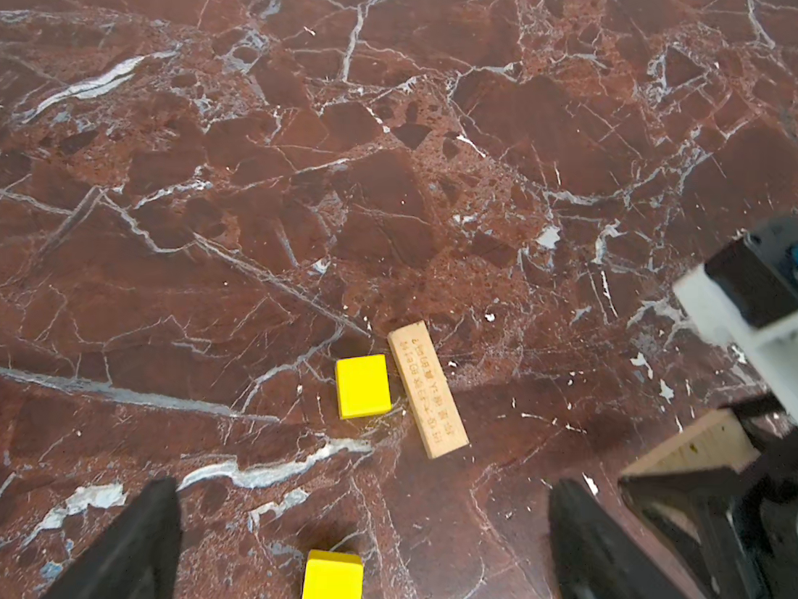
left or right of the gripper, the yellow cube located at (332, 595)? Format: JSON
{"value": "left"}
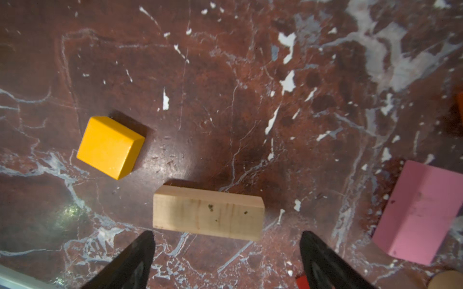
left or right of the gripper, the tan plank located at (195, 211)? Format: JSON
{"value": "left"}
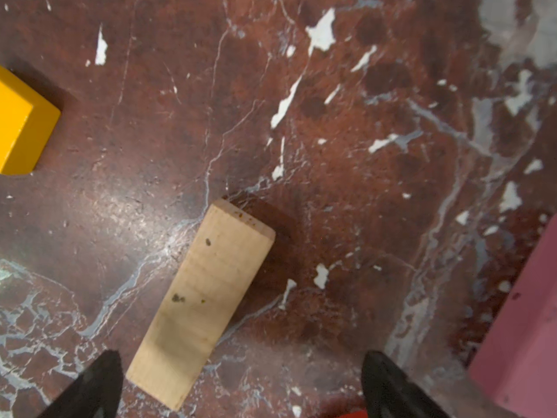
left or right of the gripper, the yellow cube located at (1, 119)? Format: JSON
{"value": "left"}
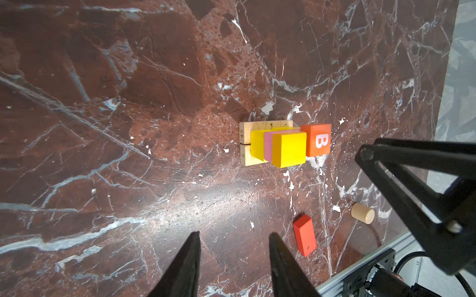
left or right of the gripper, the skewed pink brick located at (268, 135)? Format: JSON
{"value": "right"}
